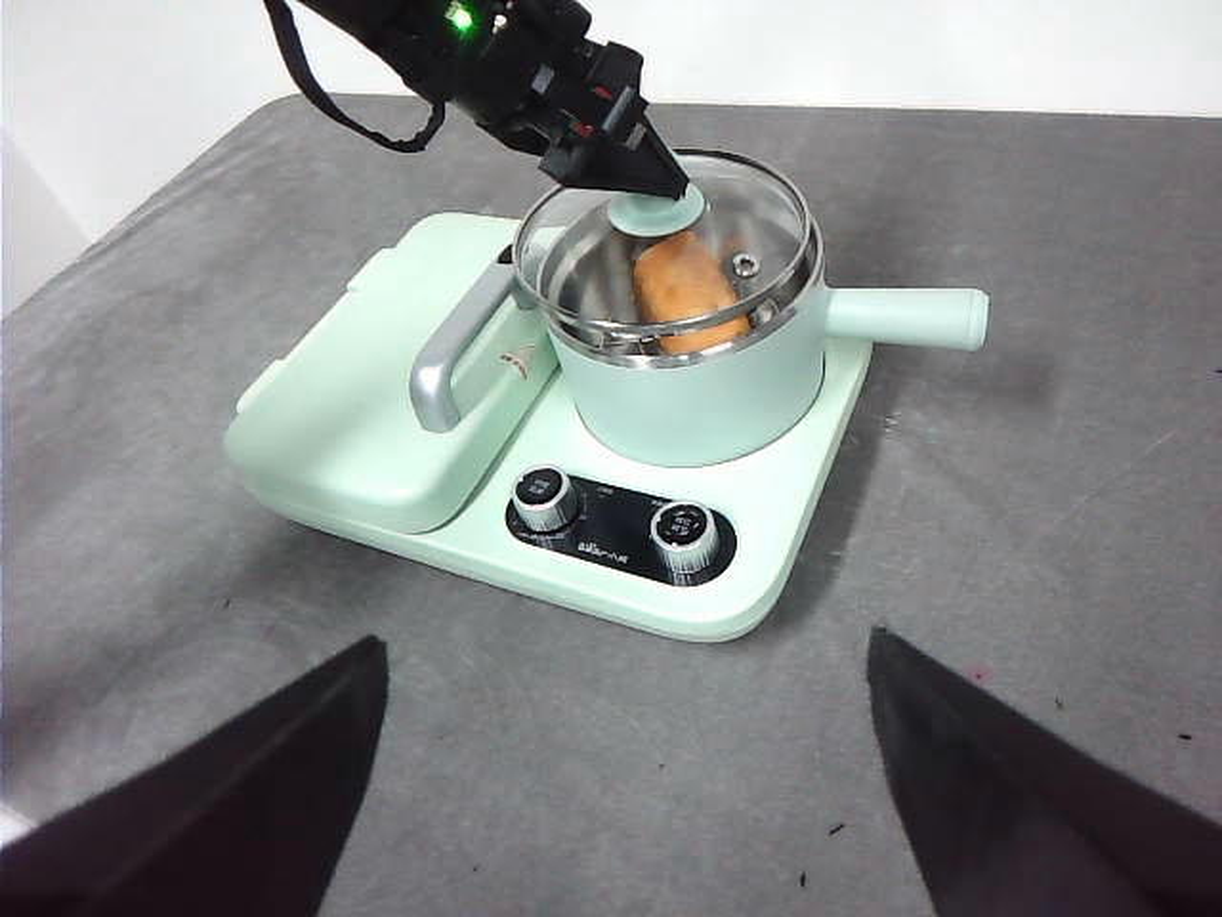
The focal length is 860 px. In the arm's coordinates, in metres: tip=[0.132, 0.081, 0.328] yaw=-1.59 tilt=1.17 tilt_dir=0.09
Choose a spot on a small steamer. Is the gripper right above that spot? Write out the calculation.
Small steamer: pixel (695, 392)
Going straight down, the gripper lands: below the image
Offset right in the image: about -0.010 m
Offset up in the image: about 0.265 m
Image right, in the arm's axes = (cos(yaw), sin(yaw)) = (cos(-1.59), sin(-1.59)) = (-0.019, -1.000)
Image up, in the arm's axes = (-sin(yaw), cos(yaw)) = (1.000, -0.019)
Move = offset right * image right + offset up * image up = -0.010 * (-0.019, -1.000) + 0.265 * (1.000, -0.019) = (0.265, 0.005) m
Target = tip + move = (0.132, 0.081) + (0.265, 0.005) = (0.397, 0.086) m
Length of the move = sqrt(0.265^2 + 0.005^2) = 0.265 m
Lined up (within 0.02 m)? 0.265 >= 0.02, so no
